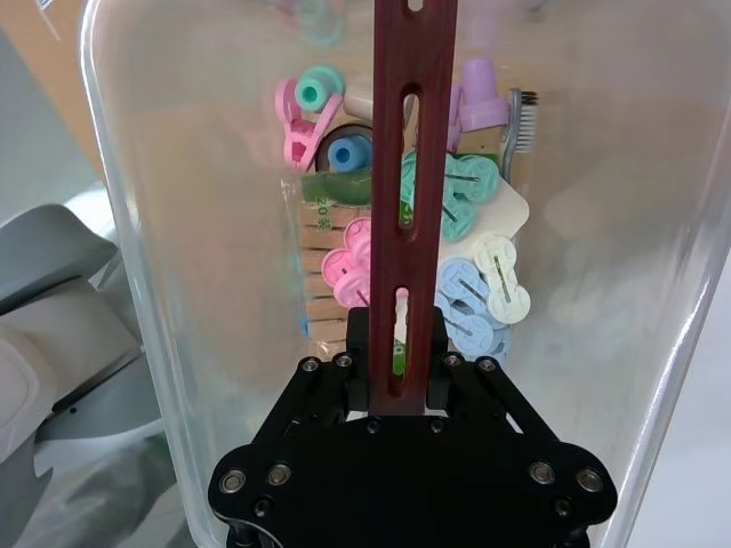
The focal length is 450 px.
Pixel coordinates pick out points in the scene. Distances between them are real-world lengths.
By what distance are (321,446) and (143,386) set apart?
1.486 feet

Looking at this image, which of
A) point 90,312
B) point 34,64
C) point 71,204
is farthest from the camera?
point 71,204

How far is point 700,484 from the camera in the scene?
1.320ft

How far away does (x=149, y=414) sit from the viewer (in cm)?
50.2

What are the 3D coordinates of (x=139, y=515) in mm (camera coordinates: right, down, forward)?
(-497, 536, 987)

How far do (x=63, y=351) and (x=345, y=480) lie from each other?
0.482 m

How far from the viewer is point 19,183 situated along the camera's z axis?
114.8cm

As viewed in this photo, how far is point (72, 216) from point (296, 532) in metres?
0.561

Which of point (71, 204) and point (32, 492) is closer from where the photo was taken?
point (32, 492)

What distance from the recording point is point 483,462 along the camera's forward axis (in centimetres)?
11.3

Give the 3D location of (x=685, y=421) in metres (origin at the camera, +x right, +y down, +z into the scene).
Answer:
(0.282, 0.129, 0.388)

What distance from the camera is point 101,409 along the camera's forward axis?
1.550ft

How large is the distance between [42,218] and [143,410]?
0.243 metres

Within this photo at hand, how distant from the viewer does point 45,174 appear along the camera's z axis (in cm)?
111.9

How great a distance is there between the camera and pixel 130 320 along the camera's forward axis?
667mm

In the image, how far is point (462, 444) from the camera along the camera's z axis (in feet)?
0.387

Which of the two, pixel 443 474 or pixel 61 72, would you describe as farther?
pixel 61 72

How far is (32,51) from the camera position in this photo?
44.3 centimetres

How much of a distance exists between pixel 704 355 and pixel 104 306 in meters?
0.644

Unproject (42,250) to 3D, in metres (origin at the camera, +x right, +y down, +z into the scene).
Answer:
(-0.342, -0.026, 0.474)

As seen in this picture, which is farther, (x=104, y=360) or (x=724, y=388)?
(x=104, y=360)

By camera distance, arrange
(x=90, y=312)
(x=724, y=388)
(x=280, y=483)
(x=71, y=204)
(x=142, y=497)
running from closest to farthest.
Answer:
(x=280, y=483)
(x=724, y=388)
(x=90, y=312)
(x=71, y=204)
(x=142, y=497)

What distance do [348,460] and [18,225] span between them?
1.732 feet
